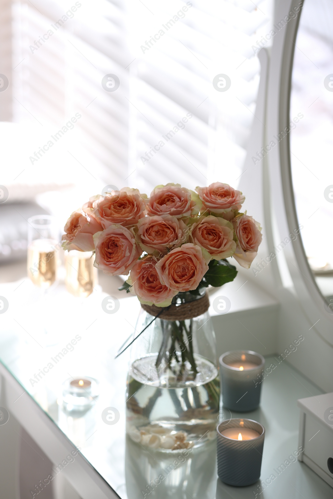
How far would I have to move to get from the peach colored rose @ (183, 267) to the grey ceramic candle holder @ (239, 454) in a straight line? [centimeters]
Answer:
26.9 centimeters
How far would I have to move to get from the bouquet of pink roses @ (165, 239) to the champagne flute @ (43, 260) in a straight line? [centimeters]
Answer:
46.5 centimeters
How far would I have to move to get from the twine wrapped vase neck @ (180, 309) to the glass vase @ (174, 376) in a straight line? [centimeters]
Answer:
9.8 centimeters
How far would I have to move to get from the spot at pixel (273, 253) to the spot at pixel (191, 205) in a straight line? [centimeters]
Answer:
40.8 centimeters
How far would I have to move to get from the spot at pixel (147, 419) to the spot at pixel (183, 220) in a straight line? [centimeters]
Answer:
29.4 centimeters
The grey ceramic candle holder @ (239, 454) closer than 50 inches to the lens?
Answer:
yes
